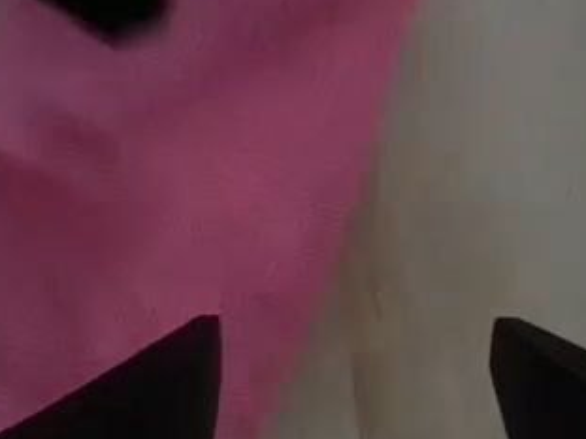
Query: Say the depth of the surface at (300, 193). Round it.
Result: The surface at (300, 193) sits about 15cm away.
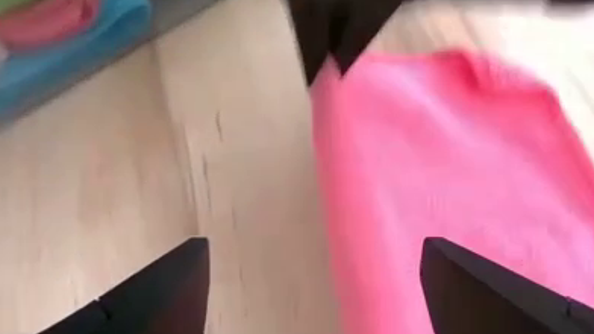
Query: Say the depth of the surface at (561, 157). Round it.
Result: The surface at (561, 157) sits about 22cm away.
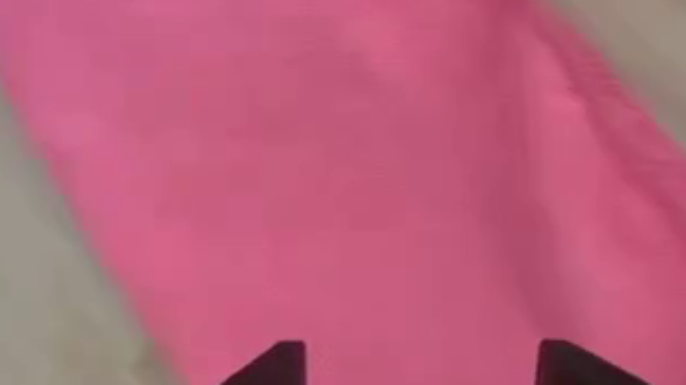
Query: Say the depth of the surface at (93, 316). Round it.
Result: The surface at (93, 316) sits about 22cm away.
